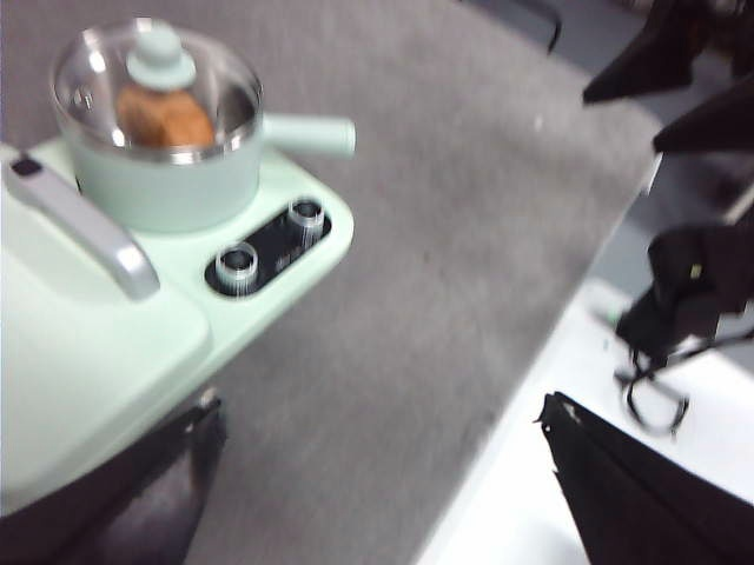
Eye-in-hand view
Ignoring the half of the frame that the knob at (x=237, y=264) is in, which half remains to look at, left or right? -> right
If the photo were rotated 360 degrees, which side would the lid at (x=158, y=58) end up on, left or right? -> left
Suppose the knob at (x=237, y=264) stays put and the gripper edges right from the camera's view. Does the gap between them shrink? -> no
